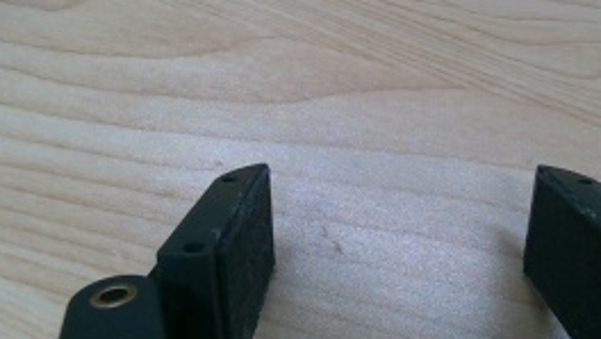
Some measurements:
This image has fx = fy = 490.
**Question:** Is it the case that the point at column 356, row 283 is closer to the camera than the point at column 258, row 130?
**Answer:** Yes

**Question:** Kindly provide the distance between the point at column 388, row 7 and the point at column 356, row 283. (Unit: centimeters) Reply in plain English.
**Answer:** It's about 8.4 centimeters.

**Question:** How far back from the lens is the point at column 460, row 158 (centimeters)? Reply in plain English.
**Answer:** The point at column 460, row 158 sits about 11.6 centimeters away.

